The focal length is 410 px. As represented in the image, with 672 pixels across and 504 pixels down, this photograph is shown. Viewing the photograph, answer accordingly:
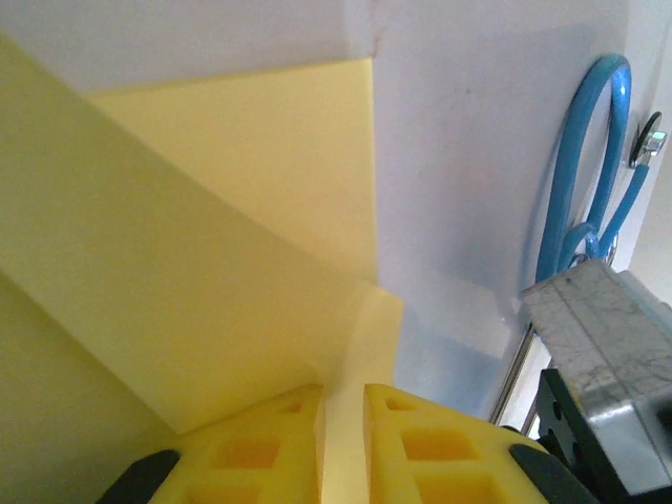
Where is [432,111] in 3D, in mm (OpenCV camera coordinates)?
(25, -36, 107)

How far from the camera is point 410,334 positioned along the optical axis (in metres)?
0.132

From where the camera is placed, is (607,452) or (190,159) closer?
(190,159)

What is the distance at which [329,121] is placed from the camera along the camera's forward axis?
0.266 ft

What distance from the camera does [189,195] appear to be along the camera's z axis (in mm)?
62

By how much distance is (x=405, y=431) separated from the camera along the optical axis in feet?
0.227

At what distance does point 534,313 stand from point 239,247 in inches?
3.07

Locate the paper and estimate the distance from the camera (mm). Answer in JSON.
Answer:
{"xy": [210, 231], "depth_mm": 66}

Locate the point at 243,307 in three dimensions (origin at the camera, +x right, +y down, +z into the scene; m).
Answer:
(-0.017, 0.010, 0.073)

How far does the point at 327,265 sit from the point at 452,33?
0.068 m

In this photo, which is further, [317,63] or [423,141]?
[423,141]

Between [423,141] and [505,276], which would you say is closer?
[423,141]

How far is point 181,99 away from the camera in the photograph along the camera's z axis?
0.194 feet

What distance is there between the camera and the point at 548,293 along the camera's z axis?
0.355ft

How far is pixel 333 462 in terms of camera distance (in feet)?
0.345

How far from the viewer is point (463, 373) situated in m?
0.179

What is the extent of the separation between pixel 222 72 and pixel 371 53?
0.036m

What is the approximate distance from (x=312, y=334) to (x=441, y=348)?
81mm
